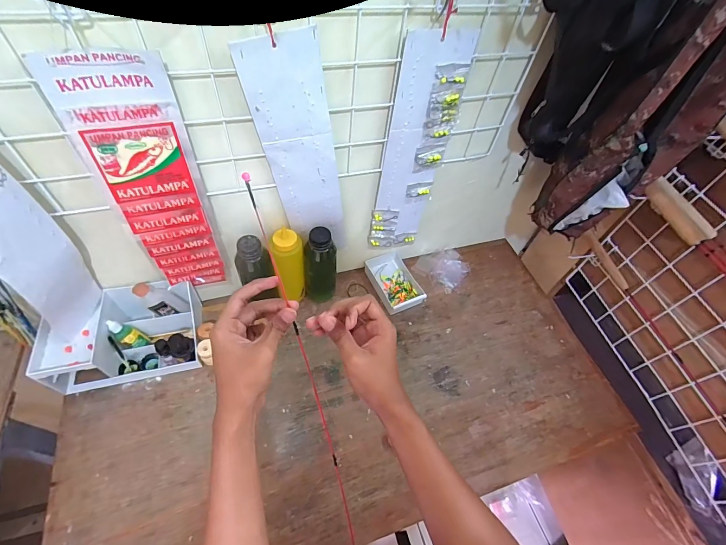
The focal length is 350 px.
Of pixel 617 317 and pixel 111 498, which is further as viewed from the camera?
pixel 617 317

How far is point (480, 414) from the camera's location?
66.4cm

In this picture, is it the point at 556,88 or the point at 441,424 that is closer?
the point at 556,88

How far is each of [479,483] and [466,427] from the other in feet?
0.29

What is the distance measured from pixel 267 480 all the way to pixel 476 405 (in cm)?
39.1

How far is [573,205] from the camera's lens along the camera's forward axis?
609mm

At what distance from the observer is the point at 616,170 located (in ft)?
1.76

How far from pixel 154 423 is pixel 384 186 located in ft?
1.86

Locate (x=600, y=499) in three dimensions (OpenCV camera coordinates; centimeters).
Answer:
(57.6, 54.9, 85.7)

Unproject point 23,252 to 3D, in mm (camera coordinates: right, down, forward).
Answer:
(-421, -25, 440)

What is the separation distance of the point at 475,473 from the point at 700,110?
61.8cm

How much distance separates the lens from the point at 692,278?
0.59 m

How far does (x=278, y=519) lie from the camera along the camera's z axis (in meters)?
0.55

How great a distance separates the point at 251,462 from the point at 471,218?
0.70m

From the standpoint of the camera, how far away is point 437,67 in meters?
0.47

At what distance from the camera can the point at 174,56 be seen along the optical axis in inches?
15.65

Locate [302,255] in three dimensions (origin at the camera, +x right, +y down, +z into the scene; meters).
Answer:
(-0.115, -0.032, 0.677)

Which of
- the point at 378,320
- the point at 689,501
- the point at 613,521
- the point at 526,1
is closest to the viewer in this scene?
the point at 378,320

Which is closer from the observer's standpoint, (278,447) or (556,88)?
(556,88)

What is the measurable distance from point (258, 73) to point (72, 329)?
0.52m

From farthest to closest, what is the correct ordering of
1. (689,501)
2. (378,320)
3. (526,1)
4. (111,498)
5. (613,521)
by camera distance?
(613,521) > (689,501) > (111,498) > (526,1) > (378,320)

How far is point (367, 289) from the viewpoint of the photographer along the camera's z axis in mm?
800

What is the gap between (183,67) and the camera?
1.335 ft
